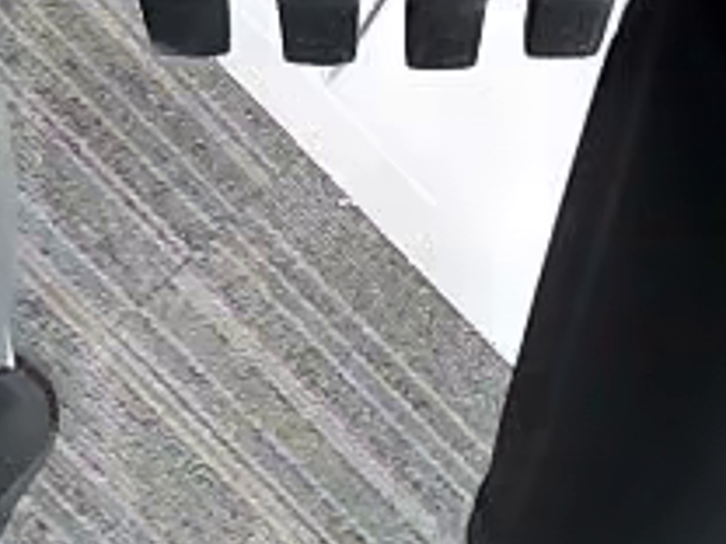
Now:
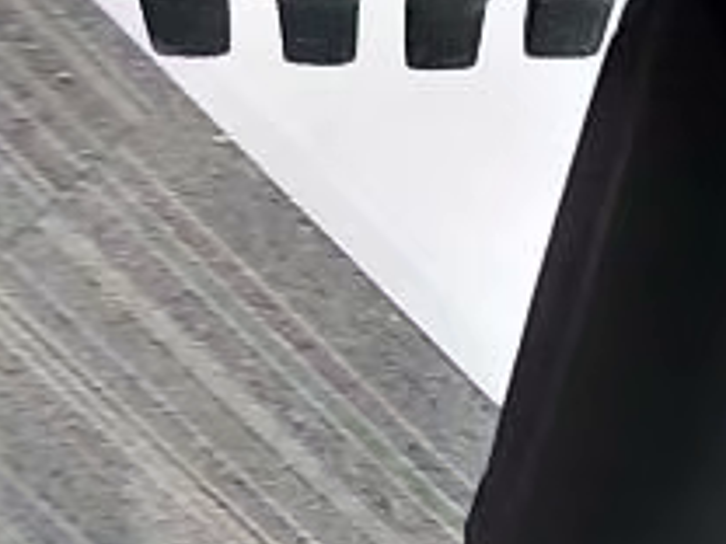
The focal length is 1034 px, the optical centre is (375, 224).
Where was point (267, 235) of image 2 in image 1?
[385, 295]
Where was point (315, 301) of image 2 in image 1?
[432, 360]
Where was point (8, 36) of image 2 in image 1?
[148, 105]
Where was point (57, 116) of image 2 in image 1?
[191, 179]
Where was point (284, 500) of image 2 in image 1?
out of view
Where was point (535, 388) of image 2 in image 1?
on the gripper
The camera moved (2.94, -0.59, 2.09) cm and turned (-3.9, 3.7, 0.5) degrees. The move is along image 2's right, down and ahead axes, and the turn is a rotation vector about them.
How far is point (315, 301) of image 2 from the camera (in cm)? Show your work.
Match in image 1: (432, 360)
Lens distortion: small
Without the rotation = (432, 360) rotated by (3.9, -3.7, -0.5) degrees = (366, 289)
Shift in x = 366 − 315 = 51 px
Pixels from centre = 366 − 375 = -9 px
Depth = (focal length × move right − pixels from centre × move ahead) ÷ shift = (1034 × 2.94 − (-9) × 2.09) ÷ 51 = (3039.96 − (-18.81)) ÷ 51 = 3058.77 ÷ 51 = 60.0 cm
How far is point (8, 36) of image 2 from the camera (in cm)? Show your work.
Match in image 1: (148, 105)
Lens distortion: small
Without the rotation = (148, 105) rotated by (3.9, -3.7, -0.5) degrees = (73, 33)
Shift in x = 73 − 8 = 65 px
Pixels from centre = 73 − 375 = -302 px
Depth = (focal length × move right − pixels from centre × move ahead) ÷ shift = (1034 × 2.94 − (-302) × 2.09) ÷ 65 = (3039.96 − (-631.18)) ÷ 65 = 3671.14 ÷ 65 = 56.5 cm
